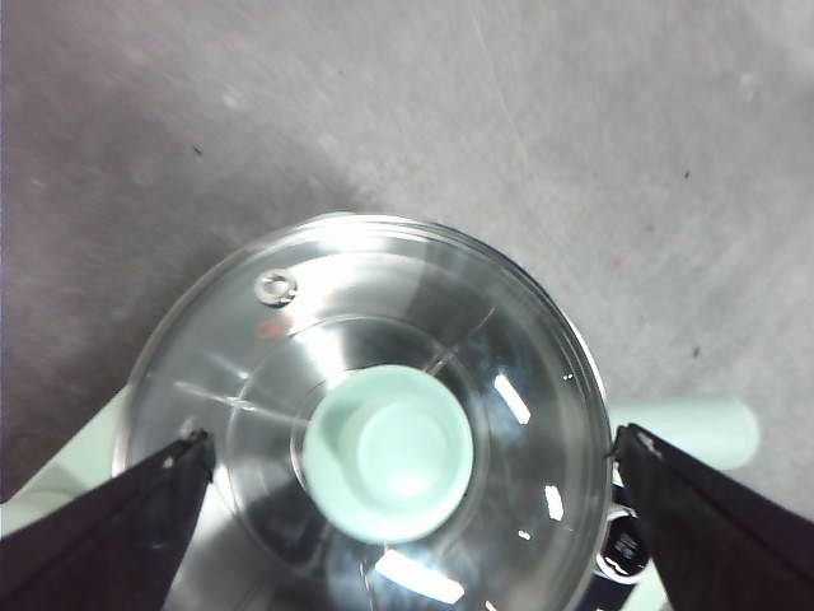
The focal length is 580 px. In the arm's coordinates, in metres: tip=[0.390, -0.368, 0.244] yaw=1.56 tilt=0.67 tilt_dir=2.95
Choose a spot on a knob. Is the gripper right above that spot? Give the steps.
Knob: pixel (387, 451)
Going straight down, the gripper lands at: (408, 451)
Error right in the image: about -0.005 m
Error up in the image: about 0.000 m
Image right, in the arm's axes = (cos(yaw), sin(yaw)) = (cos(1.56), sin(1.56)) = (0.011, 1.000)
Image up, in the arm's axes = (-sin(yaw), cos(yaw)) = (-1.000, 0.011)
Move = error right * image right + error up * image up = -0.005 * (0.011, 1.000) + 0.000 * (-1.000, 0.011) = (0.000, -0.005) m
Goal = tip + move = (0.390, -0.368) + (0.000, -0.005) = (0.390, -0.373) m
Distance to move = sqrt(0.000^2 + (-0.005)^2) = 0.005 m
Lined up (within 0.02 m)? 0.005 < 0.02, so yes
